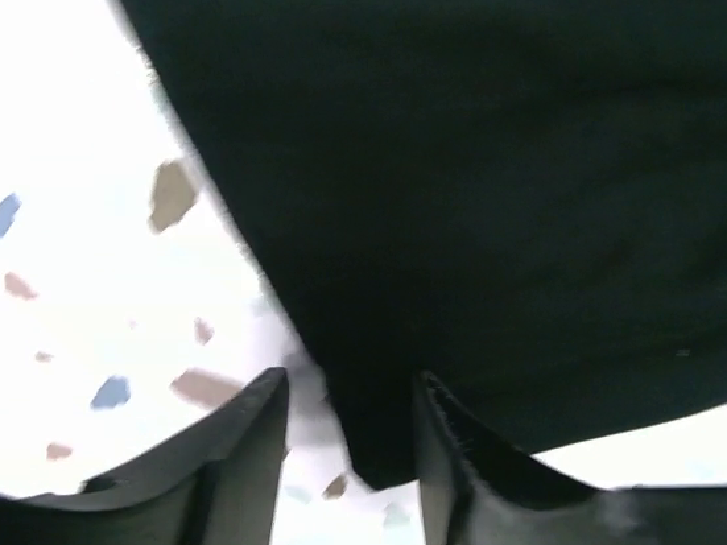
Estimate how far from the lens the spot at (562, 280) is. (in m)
Approximately 0.140 m
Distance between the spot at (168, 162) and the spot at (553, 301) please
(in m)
Approximately 0.110 m
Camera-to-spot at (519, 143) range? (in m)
Approximately 0.130 m
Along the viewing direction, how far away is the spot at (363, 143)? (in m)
Approximately 0.130 m
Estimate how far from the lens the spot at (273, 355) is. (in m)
Approximately 0.152 m
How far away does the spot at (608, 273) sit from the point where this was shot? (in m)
Approximately 0.139 m
